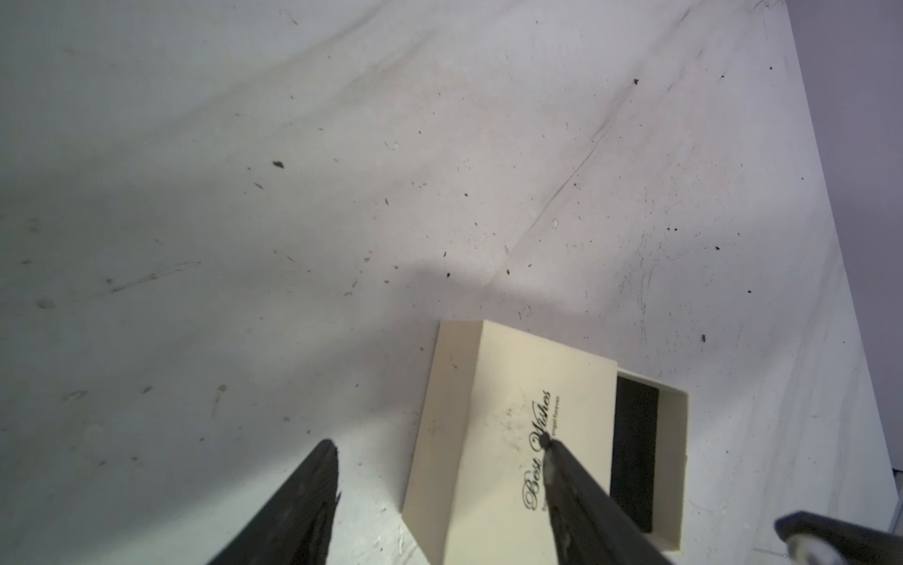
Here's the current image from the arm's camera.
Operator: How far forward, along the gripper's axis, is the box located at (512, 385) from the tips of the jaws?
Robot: About 2.8 cm
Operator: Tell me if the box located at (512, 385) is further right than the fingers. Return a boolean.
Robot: True
